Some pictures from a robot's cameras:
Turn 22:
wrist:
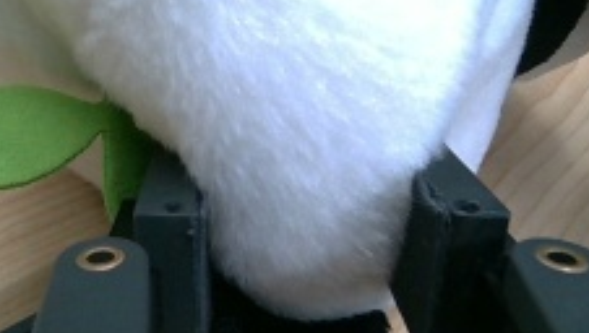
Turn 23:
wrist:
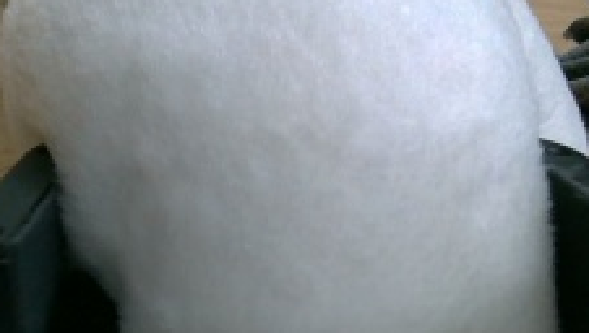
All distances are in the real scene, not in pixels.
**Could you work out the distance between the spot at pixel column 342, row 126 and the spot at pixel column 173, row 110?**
about 2.2 cm

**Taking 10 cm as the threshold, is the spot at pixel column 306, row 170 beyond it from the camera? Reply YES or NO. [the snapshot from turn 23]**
NO

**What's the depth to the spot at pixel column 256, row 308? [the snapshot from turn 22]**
about 9.2 cm

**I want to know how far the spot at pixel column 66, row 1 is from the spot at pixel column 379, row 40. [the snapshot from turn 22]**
about 5.2 cm

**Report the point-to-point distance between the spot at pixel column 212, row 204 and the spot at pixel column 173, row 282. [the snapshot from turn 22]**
about 1.5 cm

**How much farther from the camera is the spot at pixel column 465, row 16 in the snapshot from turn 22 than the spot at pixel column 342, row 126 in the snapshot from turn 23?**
2.8 cm

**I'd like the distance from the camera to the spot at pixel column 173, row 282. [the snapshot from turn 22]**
about 7.5 cm

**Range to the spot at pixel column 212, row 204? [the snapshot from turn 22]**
about 8.5 cm

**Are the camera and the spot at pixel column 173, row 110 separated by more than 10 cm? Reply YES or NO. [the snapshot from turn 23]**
NO

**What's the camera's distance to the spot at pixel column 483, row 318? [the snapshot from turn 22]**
about 7.8 cm

